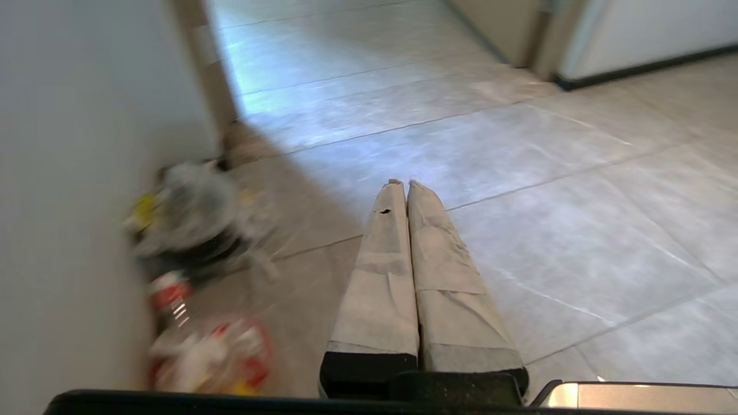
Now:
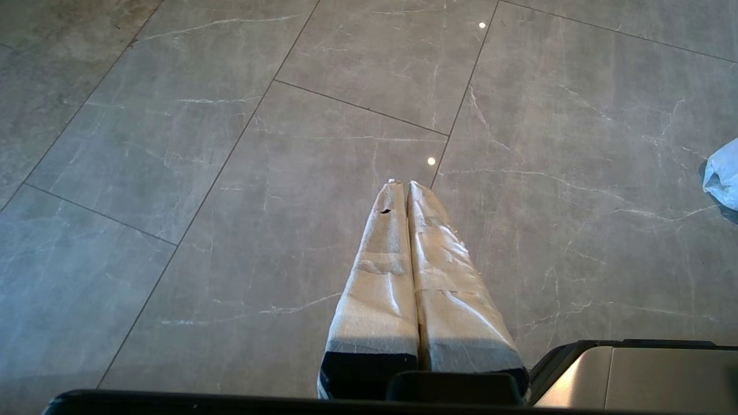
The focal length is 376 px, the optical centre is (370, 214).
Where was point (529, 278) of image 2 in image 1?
[573, 354]
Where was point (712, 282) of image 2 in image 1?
out of view
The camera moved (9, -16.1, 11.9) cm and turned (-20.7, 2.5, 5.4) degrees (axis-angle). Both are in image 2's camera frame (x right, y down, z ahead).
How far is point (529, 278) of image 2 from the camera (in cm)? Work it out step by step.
In image 1: (573, 354)
Lens distortion: small
With the camera's turn undone = (573, 354) rotated by (20.7, -2.5, -5.4) degrees = (547, 194)
Disparity in y = 194 − 278 = -84 px
Pixels from centre = 194 − 214 = -20 px
Depth = (focal length × move down − pixels from centre × move ahead) ÷ disparity = (376 × (-16.1) − (-20) × 11.9) ÷ (-84) = (-6053.6 − (-238)) ÷ (-84) = -5815.6 ÷ (-84) = 69.2 cm
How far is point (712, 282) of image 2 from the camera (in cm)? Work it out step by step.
In image 1: out of view, so can't triangulate
Depth ≈ 69.0 cm
